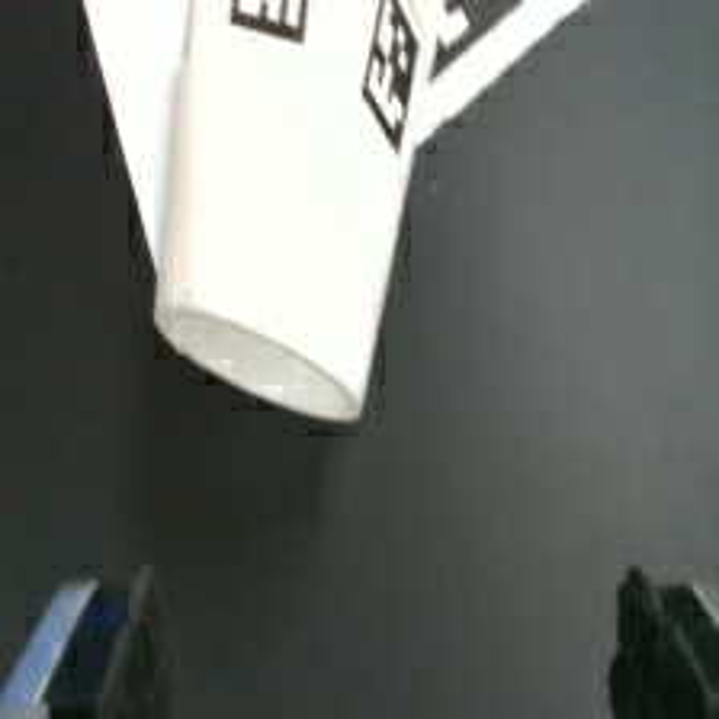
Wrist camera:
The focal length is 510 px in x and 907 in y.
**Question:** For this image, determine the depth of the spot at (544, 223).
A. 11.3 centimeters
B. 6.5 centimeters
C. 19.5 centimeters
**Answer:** C. 19.5 centimeters

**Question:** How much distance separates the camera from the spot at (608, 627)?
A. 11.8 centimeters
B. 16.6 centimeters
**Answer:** B. 16.6 centimeters

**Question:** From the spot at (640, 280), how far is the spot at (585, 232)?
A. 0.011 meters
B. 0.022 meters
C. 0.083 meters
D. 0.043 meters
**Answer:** B. 0.022 meters

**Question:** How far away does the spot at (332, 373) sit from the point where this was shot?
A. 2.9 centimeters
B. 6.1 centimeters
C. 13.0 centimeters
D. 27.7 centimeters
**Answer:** C. 13.0 centimeters

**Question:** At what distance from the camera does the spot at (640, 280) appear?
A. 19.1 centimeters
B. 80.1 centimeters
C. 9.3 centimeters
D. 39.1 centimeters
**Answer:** A. 19.1 centimeters

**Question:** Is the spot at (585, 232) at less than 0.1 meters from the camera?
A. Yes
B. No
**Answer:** B. No

